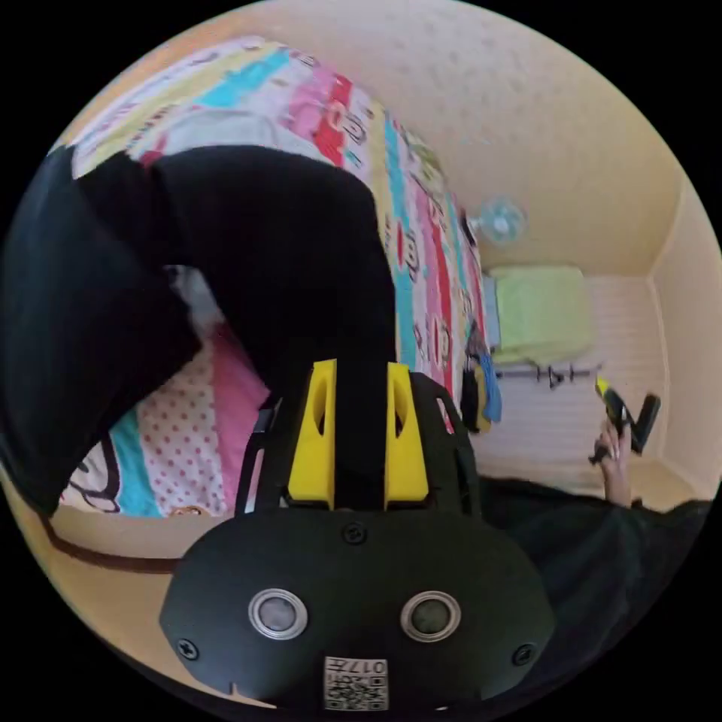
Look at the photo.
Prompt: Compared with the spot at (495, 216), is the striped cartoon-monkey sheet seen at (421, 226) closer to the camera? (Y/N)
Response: Y

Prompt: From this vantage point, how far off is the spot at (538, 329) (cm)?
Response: 184.5 cm

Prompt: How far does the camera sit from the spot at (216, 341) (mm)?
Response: 275 mm

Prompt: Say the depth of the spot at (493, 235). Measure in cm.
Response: 127.1 cm

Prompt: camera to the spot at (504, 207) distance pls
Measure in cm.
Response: 107.2 cm

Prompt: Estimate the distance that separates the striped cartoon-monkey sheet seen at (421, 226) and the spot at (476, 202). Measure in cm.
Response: 110.2 cm

